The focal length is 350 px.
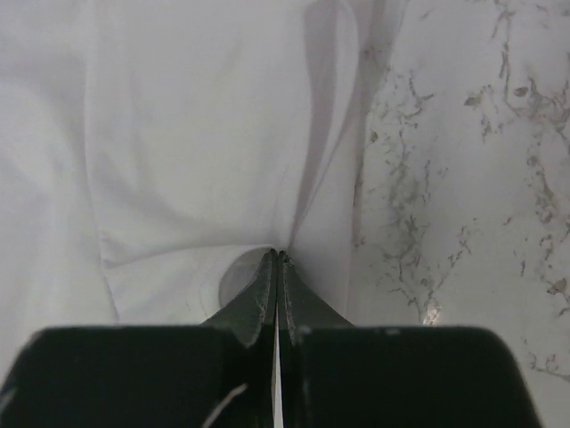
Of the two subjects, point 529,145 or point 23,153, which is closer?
point 529,145

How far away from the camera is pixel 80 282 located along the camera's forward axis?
179mm

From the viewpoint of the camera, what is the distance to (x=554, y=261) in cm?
12.5

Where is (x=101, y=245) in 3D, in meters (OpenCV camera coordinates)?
(-0.091, 0.015, 0.173)

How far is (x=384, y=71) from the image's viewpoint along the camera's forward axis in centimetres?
14.1

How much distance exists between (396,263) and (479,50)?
0.088 meters

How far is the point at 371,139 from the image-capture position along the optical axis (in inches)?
5.64

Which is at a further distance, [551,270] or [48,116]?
[48,116]

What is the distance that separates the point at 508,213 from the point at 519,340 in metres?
0.047

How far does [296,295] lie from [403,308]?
0.063m

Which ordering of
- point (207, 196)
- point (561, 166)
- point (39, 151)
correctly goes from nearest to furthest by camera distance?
point (561, 166) → point (207, 196) → point (39, 151)

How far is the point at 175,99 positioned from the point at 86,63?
54 millimetres

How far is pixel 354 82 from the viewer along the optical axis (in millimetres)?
143

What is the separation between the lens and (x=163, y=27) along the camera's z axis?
0.542ft

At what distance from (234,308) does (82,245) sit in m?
0.127

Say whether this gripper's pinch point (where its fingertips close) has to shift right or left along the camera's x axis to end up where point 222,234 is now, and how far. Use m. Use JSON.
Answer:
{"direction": "left", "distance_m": 0.026}

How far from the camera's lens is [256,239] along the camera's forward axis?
0.509ft

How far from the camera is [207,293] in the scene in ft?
0.522

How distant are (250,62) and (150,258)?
102 mm

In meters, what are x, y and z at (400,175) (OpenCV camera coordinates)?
(0.047, -0.016, 0.140)

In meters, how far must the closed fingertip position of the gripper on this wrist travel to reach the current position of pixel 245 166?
0.046

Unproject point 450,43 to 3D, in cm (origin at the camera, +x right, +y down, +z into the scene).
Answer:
(6.5, -6.7, 13.4)

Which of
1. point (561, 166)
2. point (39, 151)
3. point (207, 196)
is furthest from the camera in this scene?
point (39, 151)

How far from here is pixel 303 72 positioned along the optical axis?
148 mm

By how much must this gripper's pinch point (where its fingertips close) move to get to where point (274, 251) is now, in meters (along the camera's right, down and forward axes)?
(-0.002, -0.005, 0.001)

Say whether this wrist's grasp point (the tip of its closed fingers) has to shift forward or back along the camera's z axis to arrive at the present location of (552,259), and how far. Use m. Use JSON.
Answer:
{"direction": "back", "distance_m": 0.024}

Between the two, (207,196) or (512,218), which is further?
(207,196)
